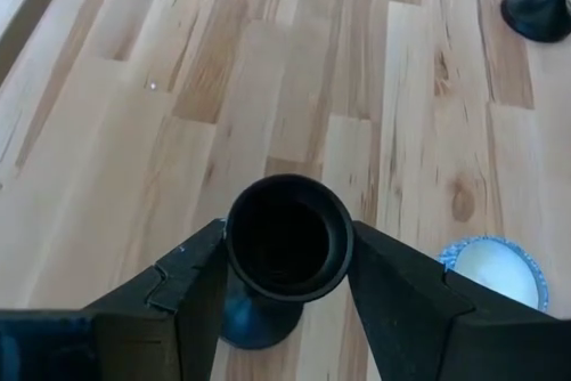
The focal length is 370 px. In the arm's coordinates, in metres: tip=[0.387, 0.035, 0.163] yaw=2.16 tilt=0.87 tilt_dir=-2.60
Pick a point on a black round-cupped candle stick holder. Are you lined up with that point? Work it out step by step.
Black round-cupped candle stick holder: pixel (288, 230)
Going straight down, the gripper lands at: (288, 243)
Gap right in the picture ≈ 0.001 m
Gap up in the picture ≈ 0.004 m
Picture right, in the arm's axes = (cos(yaw), sin(yaw)) = (cos(2.16), sin(2.16)) = (-0.556, 0.831)
Picture up, in the arm's axes = (-sin(yaw), cos(yaw)) = (-0.831, -0.556)
Move = gap right * picture right + gap up * picture up = 0.001 * (-0.556, 0.831) + 0.004 * (-0.831, -0.556) = (-0.004, -0.001) m
New position = tip + move = (0.387, 0.035) + (-0.004, -0.001) = (0.383, 0.034) m
Distance to move = sqrt((-0.004)^2 + (-0.001)^2) = 0.004 m
Lined up (within 0.02 m)? 0.004 < 0.02, so yes
